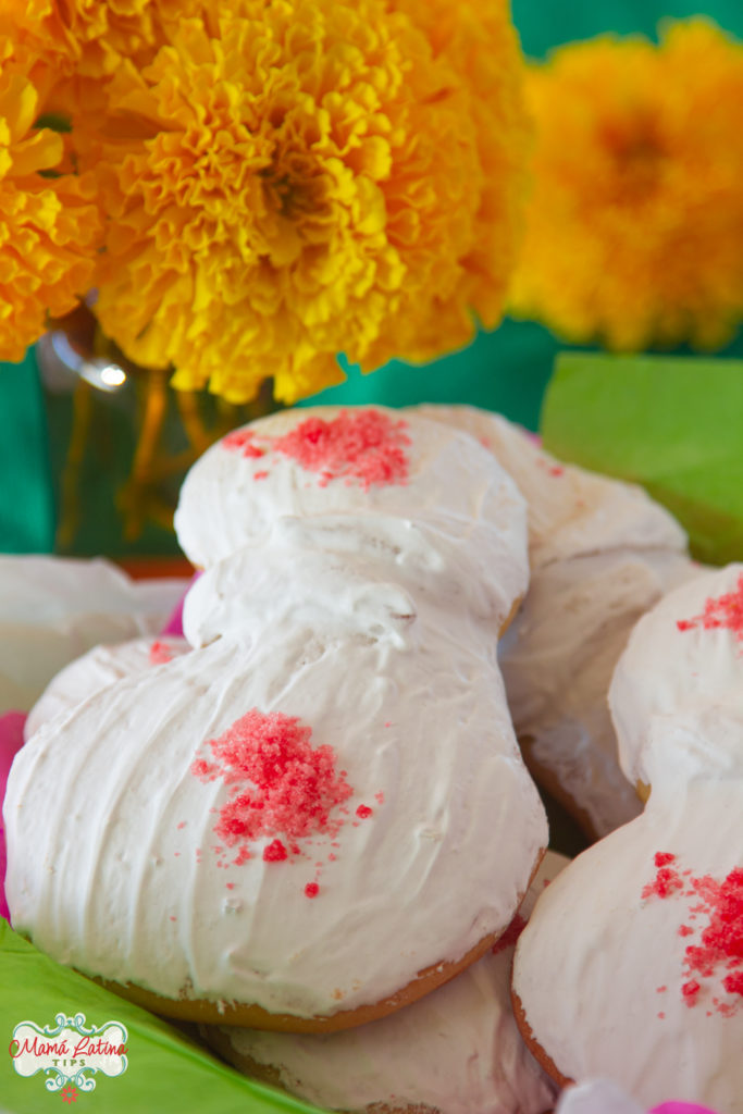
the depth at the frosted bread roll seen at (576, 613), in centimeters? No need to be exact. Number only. 32
